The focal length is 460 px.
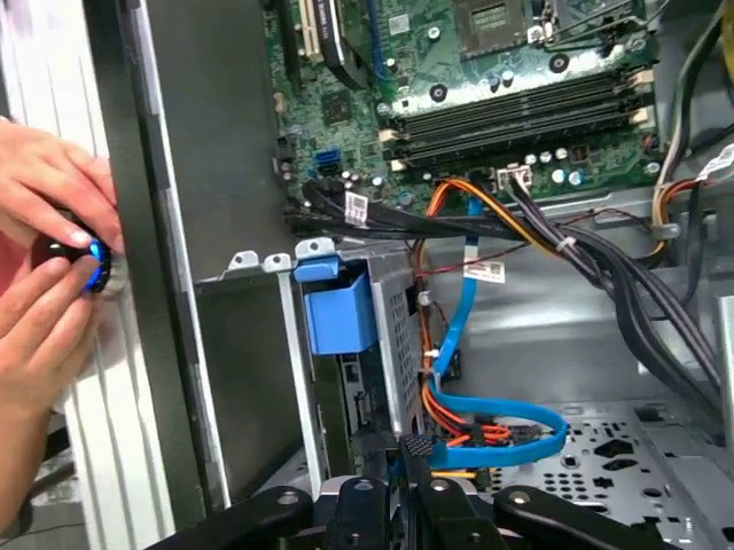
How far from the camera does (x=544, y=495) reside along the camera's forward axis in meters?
0.105

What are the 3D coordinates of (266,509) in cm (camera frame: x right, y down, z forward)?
(-2.2, 5.2, 10.3)

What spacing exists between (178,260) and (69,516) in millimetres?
1728

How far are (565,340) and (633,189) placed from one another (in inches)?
4.22

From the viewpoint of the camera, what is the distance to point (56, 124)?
1.419 ft

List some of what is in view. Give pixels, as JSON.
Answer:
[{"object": "blue data cable", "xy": [507, 456]}]

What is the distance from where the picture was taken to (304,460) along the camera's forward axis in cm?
26.9

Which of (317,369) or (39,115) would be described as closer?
(317,369)

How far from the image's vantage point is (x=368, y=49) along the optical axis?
0.293m

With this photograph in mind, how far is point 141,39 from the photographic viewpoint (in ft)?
0.631

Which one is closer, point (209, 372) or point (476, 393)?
point (209, 372)

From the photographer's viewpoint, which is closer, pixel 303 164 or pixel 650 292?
pixel 650 292

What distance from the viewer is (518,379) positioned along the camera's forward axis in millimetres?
325

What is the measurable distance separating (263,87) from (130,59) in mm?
150

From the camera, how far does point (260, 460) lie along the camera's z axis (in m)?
0.259

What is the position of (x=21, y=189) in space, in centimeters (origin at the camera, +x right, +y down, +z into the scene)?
(-26.9, -7.1, 35.3)

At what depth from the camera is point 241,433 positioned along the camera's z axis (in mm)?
244

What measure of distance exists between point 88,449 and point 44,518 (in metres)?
1.396
